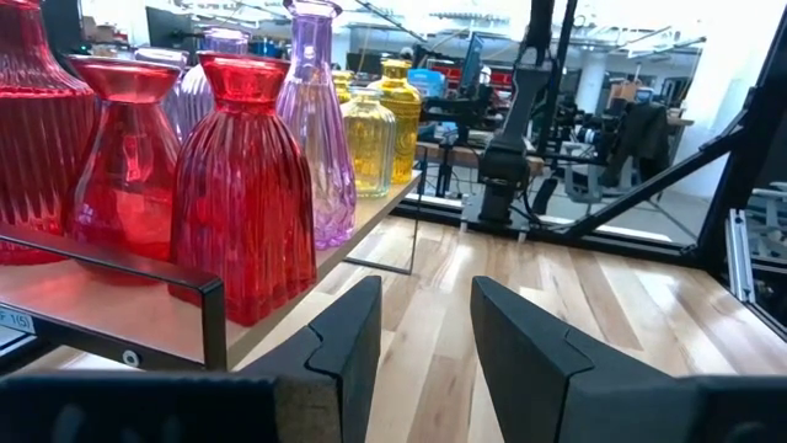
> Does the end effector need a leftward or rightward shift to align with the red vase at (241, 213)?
Left
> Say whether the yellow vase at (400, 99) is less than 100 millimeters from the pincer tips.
No
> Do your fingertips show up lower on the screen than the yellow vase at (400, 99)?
Yes
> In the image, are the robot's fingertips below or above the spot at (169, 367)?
Above
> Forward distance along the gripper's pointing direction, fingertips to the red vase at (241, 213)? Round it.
0.06 meters
